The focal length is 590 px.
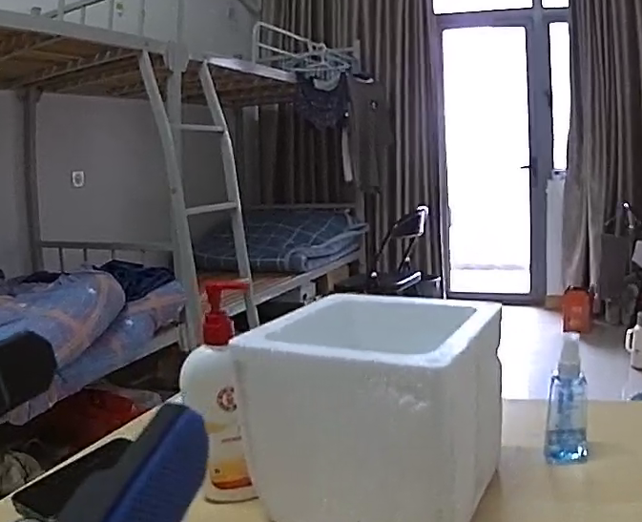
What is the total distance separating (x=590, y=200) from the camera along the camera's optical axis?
334.7cm

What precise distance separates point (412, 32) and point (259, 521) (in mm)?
3783

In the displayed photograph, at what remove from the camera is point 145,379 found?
8.373 feet

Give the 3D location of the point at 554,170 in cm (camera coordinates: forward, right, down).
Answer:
(362.4, 153.3, -60.3)

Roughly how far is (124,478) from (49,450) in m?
2.018

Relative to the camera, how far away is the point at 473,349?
40.9cm

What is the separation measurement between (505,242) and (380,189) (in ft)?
3.058

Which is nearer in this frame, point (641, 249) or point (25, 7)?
point (25, 7)

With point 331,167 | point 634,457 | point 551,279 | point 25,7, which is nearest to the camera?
point 634,457

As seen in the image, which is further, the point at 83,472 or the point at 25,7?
the point at 25,7

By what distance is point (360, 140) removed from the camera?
3.676 meters

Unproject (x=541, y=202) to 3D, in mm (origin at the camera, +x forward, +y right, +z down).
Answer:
(3692, 1458, -388)

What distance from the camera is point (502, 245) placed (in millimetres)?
3876

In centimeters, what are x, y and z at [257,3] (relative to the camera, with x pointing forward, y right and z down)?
(418.1, -56.0, -194.3)

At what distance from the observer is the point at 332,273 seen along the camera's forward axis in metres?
3.642

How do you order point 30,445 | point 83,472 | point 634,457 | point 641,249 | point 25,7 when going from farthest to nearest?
point 641,249 > point 25,7 > point 30,445 > point 83,472 > point 634,457

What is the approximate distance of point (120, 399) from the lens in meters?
1.975

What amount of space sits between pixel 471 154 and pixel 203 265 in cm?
193.7

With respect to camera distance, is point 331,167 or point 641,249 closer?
point 641,249

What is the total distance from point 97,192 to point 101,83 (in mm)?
650

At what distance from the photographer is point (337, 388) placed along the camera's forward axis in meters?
0.395

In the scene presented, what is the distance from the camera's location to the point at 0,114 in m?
2.388

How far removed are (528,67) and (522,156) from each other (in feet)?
2.012
